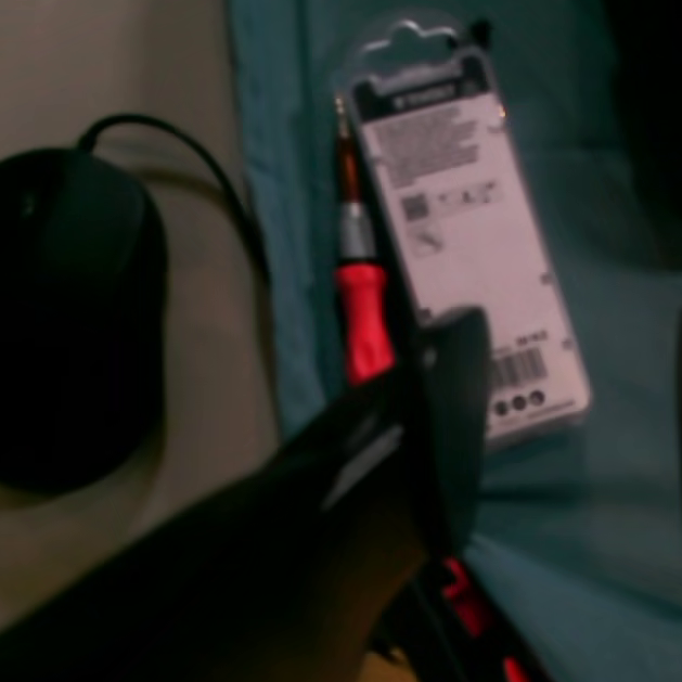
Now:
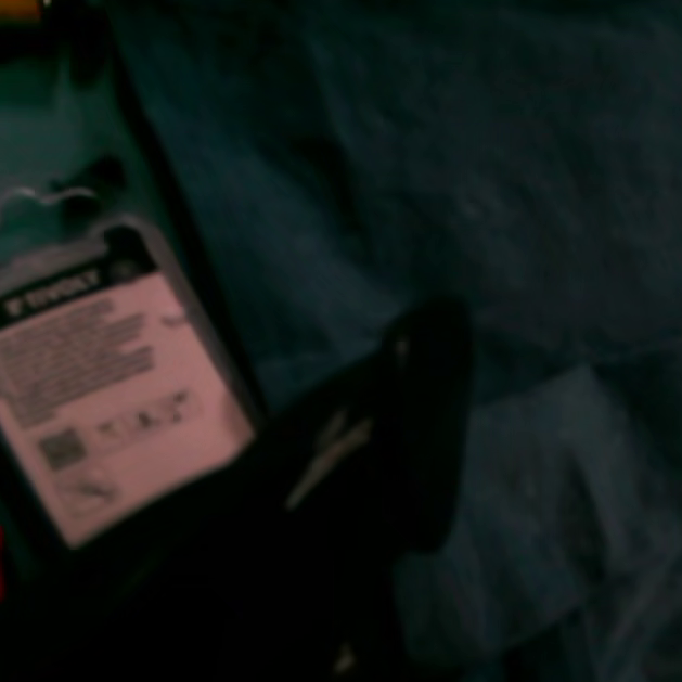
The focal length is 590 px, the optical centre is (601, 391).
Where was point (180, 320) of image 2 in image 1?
[498, 129]
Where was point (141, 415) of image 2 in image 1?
[465, 193]
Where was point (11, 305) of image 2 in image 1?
[397, 101]
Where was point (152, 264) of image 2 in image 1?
[487, 85]
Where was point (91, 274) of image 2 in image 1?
[449, 87]
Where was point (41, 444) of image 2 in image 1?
[403, 201]
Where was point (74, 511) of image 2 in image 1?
[416, 252]
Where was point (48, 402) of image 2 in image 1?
[411, 173]
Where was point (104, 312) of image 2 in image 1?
[453, 116]
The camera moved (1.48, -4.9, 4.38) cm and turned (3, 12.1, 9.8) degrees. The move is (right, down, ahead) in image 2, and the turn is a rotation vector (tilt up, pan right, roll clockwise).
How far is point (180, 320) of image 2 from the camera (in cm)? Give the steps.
Same point in image 1: (498, 129)
Lens distortion: small
Without the rotation = (498, 129) rotated by (-3, -12.1, -9.8) degrees = (323, 182)
Disparity in x = 323 - 180 = 143 px
Pixels from centre = 323 - 601 = -278 px
Depth = (focal length · move right - pixels from centre · move ahead) / disparity = (590 · 1.48 - (-278) · 4.38) / 143 = (873.2 - (-1217.64)) / 143 = 2090.84 / 143 = 14.6 cm
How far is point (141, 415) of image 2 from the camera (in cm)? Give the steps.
Same point in image 1: (465, 193)
Lens distortion: small
Without the rotation = (465, 193) rotated by (-3, -12.1, -9.8) degrees = (296, 251)
Disparity in y = 251 - 415 = -164 px
Pixels from centre = 251 - 391 = -140 px
Depth = (focal length · move down - pixels from centre · move ahead) / disparity = (590 · (-4.9) - (-140) · 4.38) / (-164) = (-2891 - (-613.2)) / (-164) = -2277.8 / (-164) = 13.9 cm
